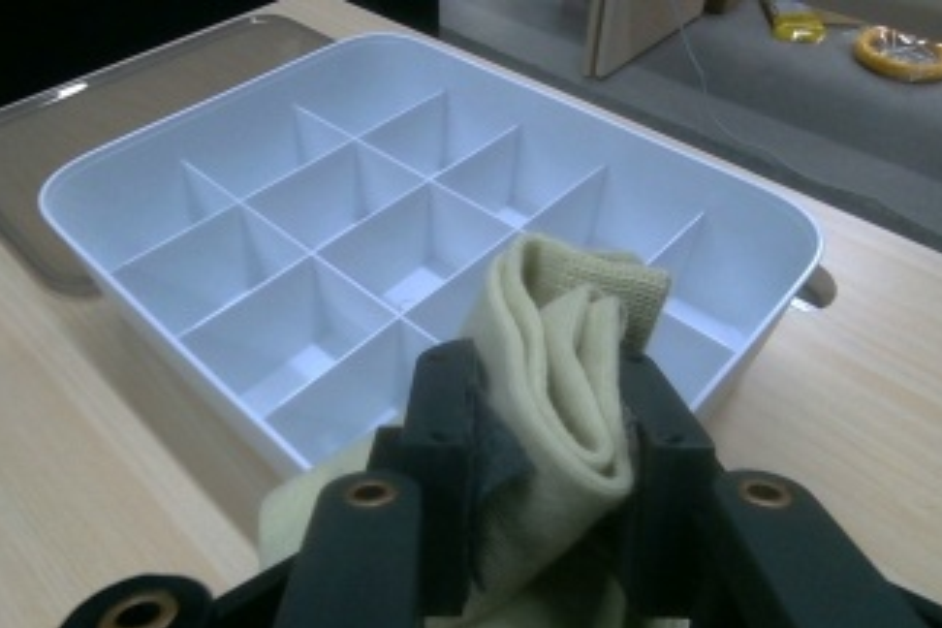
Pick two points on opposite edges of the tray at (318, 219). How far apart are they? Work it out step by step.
True span ~ 29.5 cm
Edges: (106, 287), (765, 189)
Apparent span = sqrt((765 - 106)**2 + (287 - 189)**2) = 666 px
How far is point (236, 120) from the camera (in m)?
0.371
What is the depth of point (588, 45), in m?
1.719
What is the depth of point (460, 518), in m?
0.073
